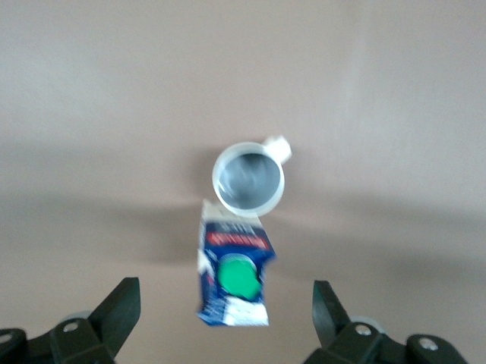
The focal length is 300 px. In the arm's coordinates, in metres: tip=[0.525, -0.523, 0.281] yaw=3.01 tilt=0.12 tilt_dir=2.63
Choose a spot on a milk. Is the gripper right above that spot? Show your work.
Milk: pixel (233, 276)
Where the gripper would land: (220, 224)
Offset right in the picture: about 0.009 m
Offset up in the picture: about -0.031 m
Picture right, in the arm's axes = (cos(yaw), sin(yaw)) = (cos(3.01), sin(3.01)) = (-0.991, 0.131)
Picture up, in the arm's axes = (-sin(yaw), cos(yaw)) = (-0.131, -0.991)
Move = offset right * picture right + offset up * picture up = 0.009 * (-0.991, 0.131) + (-0.031) * (-0.131, -0.991) = (-0.005, 0.032) m
Target = tip + move = (0.525, -0.523) + (-0.005, 0.032) = (0.520, -0.491) m
Length of the move = sqrt((-0.005)^2 + 0.032^2) = 0.032 m
Lined up (within 0.02 m)? 0.032 >= 0.02, so no
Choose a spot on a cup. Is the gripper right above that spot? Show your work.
Cup: pixel (249, 178)
Where the gripper would land: (220, 224)
Offset right in the picture: about 0.046 m
Offset up in the picture: about 0.035 m
Picture right, in the arm's axes = (cos(yaw), sin(yaw)) = (cos(3.01), sin(3.01)) = (-0.991, 0.131)
Picture up, in the arm's axes = (-sin(yaw), cos(yaw)) = (-0.131, -0.991)
Move = offset right * picture right + offset up * picture up = 0.046 * (-0.991, 0.131) + 0.035 * (-0.131, -0.991) = (-0.050, -0.029) m
Target = tip + move = (0.525, -0.523) + (-0.050, -0.029) = (0.475, -0.552) m
Length of the move = sqrt((-0.050)^2 + (-0.029)^2) = 0.058 m
Lined up (within 0.02 m)? 0.058 >= 0.02, so no
